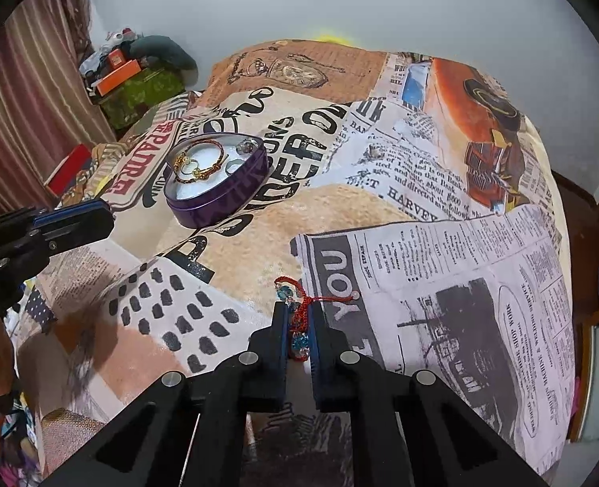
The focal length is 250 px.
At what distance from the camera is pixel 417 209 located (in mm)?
178

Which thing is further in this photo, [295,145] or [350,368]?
[295,145]

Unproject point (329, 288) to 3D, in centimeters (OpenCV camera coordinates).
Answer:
(1.7, 2.4, 13.2)

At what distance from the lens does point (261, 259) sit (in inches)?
5.51

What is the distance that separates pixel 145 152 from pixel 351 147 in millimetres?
257

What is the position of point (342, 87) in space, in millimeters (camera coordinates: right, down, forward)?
(85, -301, 402)

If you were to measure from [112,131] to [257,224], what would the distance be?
1883 mm

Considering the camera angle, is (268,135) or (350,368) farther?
(268,135)

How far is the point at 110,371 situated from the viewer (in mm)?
93

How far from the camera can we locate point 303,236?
154 millimetres

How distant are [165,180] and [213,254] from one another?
161 mm

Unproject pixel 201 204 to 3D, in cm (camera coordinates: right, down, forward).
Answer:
(-7.8, -3.2, 18.3)

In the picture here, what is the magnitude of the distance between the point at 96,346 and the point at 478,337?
0.247 m

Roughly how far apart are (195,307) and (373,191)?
0.469 feet

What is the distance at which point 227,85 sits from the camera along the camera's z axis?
1.372ft

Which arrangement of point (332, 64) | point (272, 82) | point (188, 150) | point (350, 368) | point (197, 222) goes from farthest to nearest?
point (332, 64) → point (272, 82) → point (188, 150) → point (197, 222) → point (350, 368)

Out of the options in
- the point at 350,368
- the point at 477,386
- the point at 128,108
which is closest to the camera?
the point at 350,368

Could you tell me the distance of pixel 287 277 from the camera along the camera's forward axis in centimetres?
13.3

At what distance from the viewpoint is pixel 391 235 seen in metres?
0.164

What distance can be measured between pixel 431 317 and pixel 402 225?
0.222 ft

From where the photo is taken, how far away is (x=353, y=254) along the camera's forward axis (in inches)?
6.03

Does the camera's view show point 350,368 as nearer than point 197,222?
Yes

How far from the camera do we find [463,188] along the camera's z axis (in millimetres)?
200
